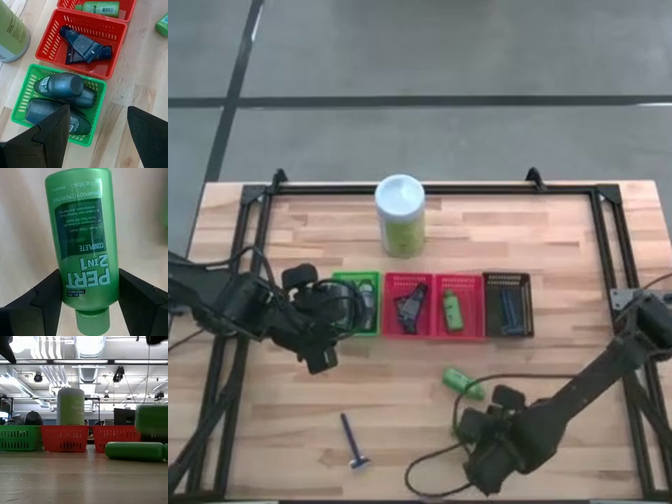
Which of point (136, 307) and point (1, 237) is at the front, depth-wise? point (136, 307)
Report the point-to-point distance between the green shampoo bottle near (83, 238) and point (136, 305). Measure in centimeters. No need to be exact. Spell it out. five centimetres
Is point (153, 311) farther from the camera than point (33, 241), or is it the other way around? point (33, 241)
Estimate the distance that separates point (52, 315) and point (33, 241). Measure in centimeters. No need to be exact. Spell it out. nine centimetres
How far is it from point (1, 237) over to point (153, 311) (centimeters)? No need to be exact. Spell it out. thirteen centimetres
